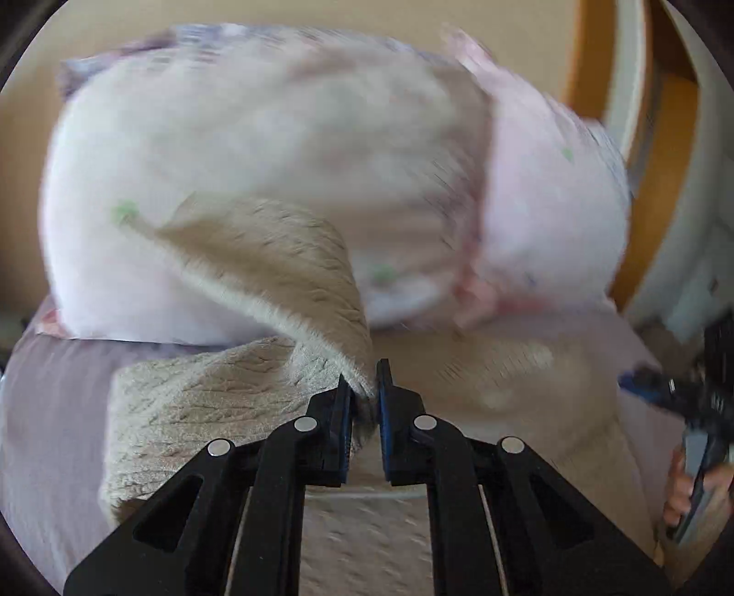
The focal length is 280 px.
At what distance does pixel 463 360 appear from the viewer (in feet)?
1.008

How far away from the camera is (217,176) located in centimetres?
18.6

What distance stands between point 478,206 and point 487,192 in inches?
0.99

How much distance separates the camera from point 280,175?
0.202 metres

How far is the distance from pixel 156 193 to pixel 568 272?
50.2cm

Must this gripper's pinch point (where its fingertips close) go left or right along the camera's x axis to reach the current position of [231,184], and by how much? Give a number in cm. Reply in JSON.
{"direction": "left", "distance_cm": 10.5}

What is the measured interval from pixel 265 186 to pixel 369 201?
0.088 m

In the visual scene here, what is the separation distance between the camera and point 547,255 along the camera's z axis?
32.3cm

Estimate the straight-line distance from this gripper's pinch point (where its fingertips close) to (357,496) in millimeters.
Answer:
122

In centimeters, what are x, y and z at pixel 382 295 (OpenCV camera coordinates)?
(1.7, -0.3, 27.4)

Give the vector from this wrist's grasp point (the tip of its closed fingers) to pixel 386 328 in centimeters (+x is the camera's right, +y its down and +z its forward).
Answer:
(2.2, -0.4, 16.6)

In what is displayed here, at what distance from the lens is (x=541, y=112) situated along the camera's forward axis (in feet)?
0.883

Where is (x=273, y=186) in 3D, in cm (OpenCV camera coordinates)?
(-7.2, -8.8, 20.3)

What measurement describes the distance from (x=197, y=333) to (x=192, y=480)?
0.642 feet

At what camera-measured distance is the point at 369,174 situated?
0.226 m

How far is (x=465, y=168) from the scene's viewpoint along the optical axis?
27.3 centimetres

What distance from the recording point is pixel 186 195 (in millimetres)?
180

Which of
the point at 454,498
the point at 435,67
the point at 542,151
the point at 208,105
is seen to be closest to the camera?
the point at 454,498

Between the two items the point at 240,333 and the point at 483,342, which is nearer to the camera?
the point at 240,333

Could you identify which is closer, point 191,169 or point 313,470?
point 313,470

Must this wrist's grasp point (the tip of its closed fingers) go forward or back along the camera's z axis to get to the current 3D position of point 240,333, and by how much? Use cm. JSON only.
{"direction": "forward", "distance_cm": 10.2}

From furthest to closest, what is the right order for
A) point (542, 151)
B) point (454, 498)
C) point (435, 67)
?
1. point (542, 151)
2. point (435, 67)
3. point (454, 498)

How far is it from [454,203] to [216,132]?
24.0cm

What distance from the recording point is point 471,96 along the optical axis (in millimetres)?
246

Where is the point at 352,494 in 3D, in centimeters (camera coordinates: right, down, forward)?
(-1.0, 14.6, 17.6)

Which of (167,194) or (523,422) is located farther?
(523,422)

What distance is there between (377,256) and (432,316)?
0.106 metres
